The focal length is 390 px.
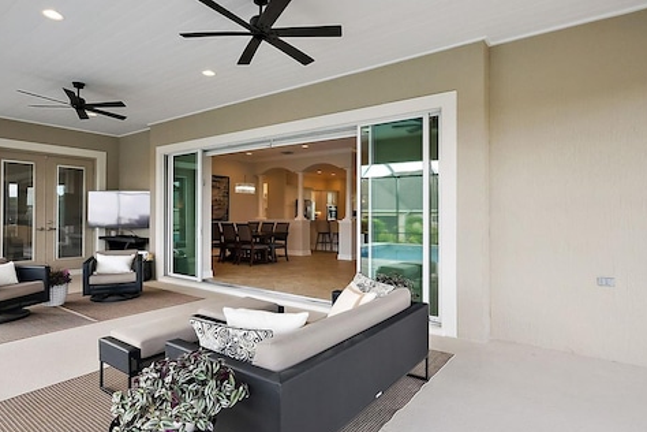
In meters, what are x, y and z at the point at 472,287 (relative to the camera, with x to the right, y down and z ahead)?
(1.52, 0.73, 3.98)

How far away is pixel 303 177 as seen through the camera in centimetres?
1296

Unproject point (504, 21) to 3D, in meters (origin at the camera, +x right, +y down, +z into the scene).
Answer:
(1.68, -1.81, 3.63)

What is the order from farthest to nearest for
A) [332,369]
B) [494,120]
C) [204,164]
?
1. [204,164]
2. [494,120]
3. [332,369]

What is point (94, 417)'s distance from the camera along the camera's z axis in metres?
2.41

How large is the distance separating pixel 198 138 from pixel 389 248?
4069 millimetres

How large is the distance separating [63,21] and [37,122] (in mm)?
5041

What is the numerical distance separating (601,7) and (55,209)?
30.8 ft

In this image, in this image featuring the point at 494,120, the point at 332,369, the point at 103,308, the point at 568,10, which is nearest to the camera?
the point at 332,369

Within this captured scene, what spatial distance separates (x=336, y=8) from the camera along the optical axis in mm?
3364

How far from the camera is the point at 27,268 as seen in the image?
4860 mm

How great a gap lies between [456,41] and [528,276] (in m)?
2.51

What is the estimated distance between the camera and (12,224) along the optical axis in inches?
290

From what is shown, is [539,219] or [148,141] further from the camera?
[148,141]

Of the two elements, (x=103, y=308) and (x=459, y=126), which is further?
(x=103, y=308)

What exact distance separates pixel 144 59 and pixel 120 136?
494 cm

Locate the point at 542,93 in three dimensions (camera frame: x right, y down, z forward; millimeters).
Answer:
(2161, -1209, 3863)

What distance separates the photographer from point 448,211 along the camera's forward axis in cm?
413

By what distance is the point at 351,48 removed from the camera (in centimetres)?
418

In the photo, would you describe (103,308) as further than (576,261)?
Yes

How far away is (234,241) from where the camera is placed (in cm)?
974

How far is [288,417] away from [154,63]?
14.5 feet

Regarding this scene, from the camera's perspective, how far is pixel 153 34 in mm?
3833
